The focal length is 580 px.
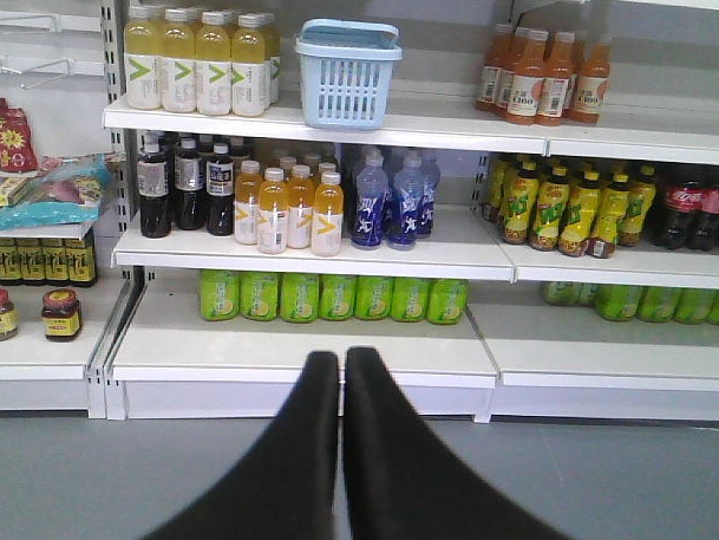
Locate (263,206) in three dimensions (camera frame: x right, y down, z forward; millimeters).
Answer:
(-202, -134, 1221)

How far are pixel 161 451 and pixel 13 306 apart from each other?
467 millimetres

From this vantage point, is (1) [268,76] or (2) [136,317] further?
(2) [136,317]

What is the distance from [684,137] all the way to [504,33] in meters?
0.462

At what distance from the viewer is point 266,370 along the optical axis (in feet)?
4.354

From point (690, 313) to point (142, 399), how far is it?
1465mm

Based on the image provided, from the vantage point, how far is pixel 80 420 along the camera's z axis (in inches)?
52.75

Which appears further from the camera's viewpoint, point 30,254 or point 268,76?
point 30,254

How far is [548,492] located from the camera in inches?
51.62

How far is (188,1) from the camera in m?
1.332

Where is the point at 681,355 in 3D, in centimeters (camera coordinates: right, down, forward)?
(82.8, 21.7, 155.2)

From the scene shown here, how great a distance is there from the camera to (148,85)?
42.54 inches

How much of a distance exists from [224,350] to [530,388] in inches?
28.89

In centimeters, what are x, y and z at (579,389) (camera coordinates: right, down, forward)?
(52.9, 28.7, 144.9)

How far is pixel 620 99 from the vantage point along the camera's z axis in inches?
60.51

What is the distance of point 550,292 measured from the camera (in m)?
1.701

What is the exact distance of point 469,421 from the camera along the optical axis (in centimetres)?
148.1

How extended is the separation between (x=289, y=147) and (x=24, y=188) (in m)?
0.592

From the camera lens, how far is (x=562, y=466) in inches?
54.37

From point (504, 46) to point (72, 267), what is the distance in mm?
1212
